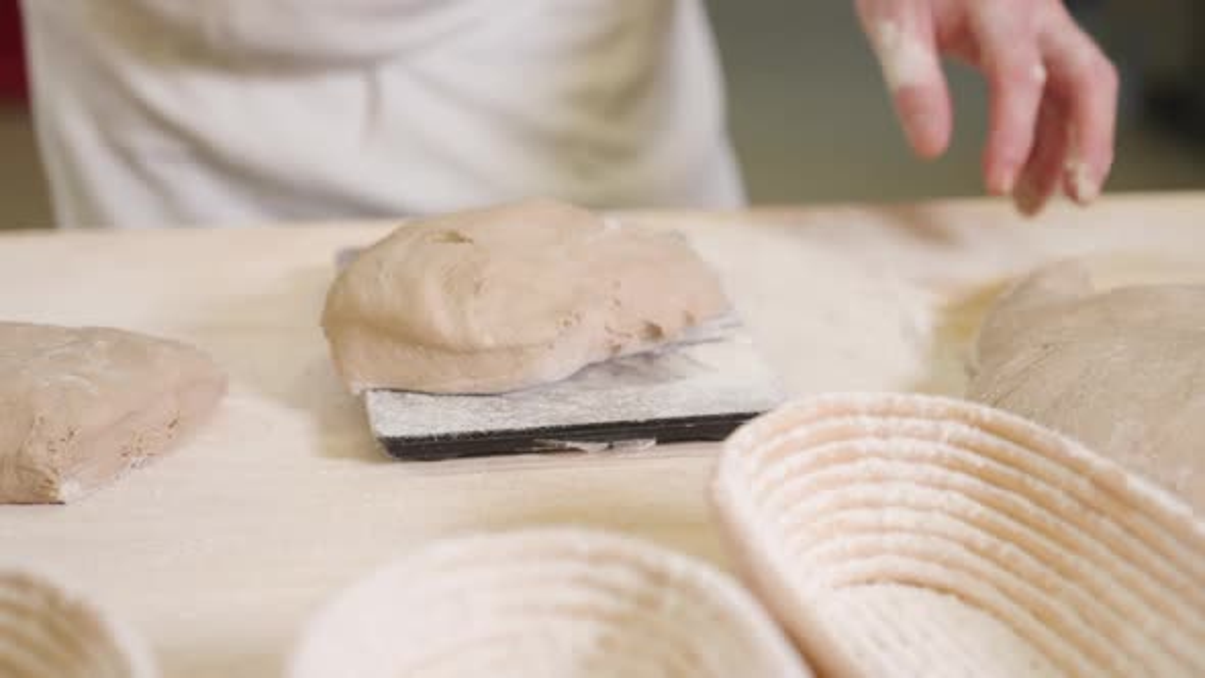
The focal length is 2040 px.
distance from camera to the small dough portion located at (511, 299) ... 1029 mm
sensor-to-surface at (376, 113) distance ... 1316 mm
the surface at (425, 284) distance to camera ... 1039 mm
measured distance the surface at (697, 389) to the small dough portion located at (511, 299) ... 104 mm
